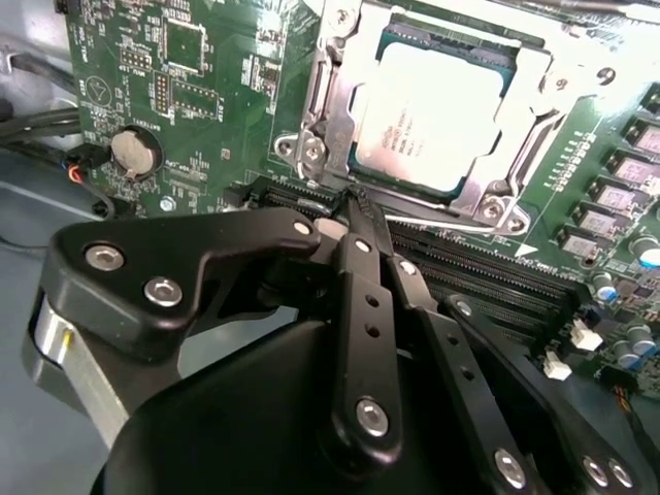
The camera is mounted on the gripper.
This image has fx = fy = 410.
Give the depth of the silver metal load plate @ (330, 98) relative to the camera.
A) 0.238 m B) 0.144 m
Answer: B)
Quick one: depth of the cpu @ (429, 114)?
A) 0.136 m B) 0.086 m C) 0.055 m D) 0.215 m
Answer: A)
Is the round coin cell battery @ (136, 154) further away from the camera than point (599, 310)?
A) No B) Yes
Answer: B)
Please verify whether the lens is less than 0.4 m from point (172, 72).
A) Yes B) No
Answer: A)
